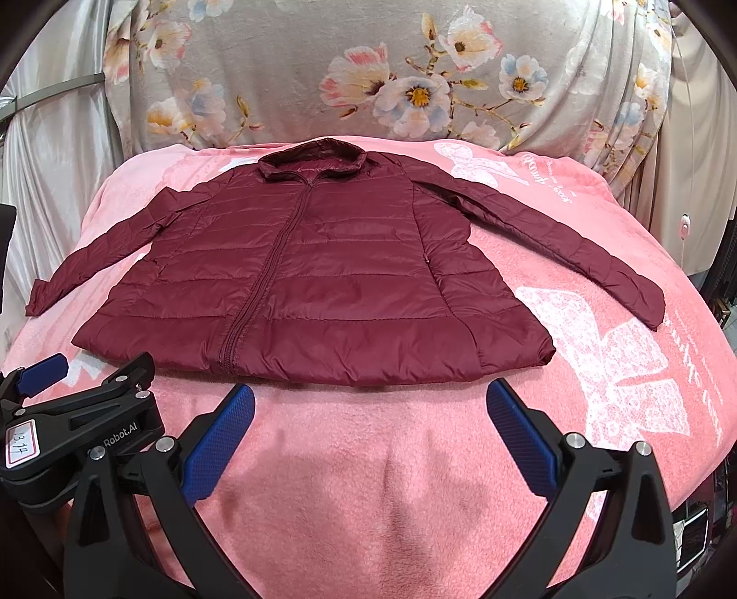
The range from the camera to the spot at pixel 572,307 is 276 millimetres.
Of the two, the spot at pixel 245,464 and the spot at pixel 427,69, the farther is the spot at pixel 427,69.
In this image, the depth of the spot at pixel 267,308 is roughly 241 millimetres.
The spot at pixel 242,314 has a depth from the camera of 230 millimetres.
